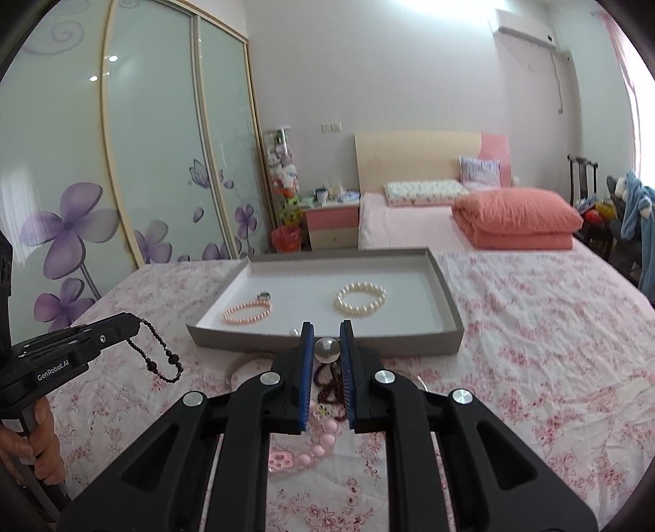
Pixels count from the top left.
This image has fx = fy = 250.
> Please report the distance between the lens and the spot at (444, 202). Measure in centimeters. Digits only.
165.7
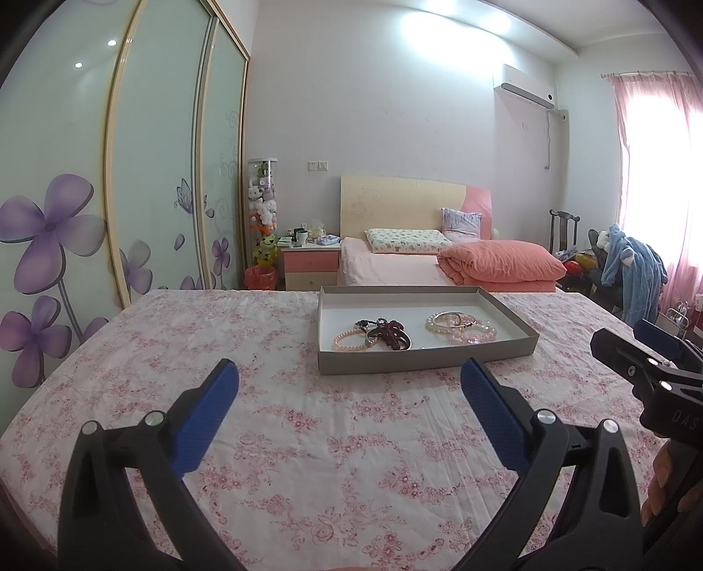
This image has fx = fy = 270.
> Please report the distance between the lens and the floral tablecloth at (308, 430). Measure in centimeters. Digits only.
23.1
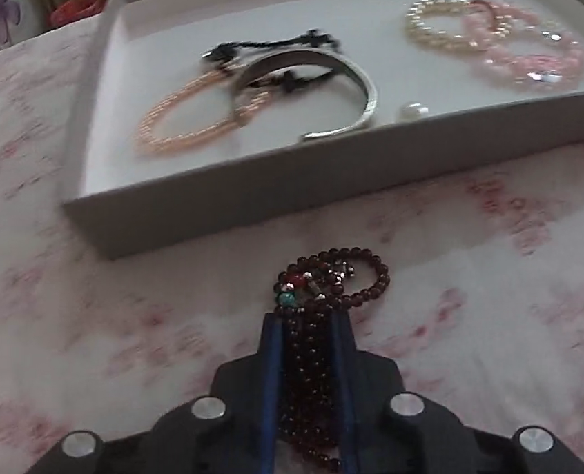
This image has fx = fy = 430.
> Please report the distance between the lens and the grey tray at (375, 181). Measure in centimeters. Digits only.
15.0
